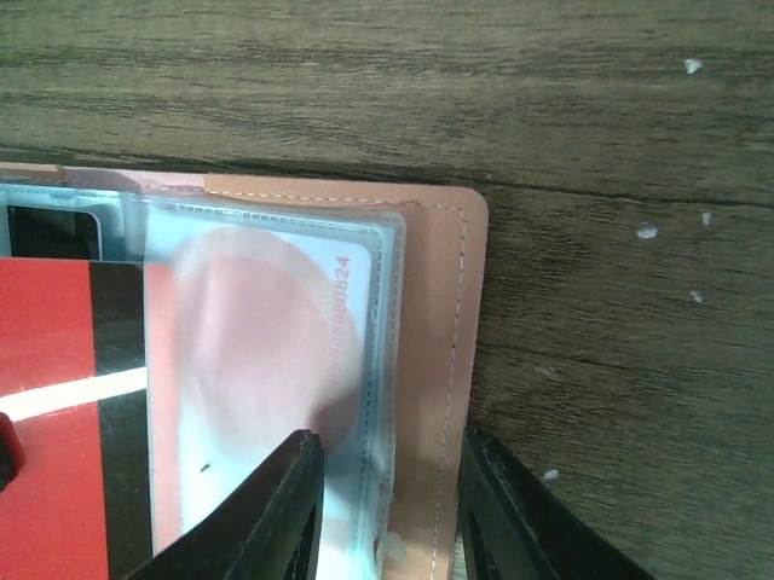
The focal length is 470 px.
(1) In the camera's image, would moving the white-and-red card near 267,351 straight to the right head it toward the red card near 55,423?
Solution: No.
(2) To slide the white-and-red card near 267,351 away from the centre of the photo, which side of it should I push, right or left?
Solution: Right.
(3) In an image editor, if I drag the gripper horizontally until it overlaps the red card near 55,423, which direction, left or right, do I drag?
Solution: Left.
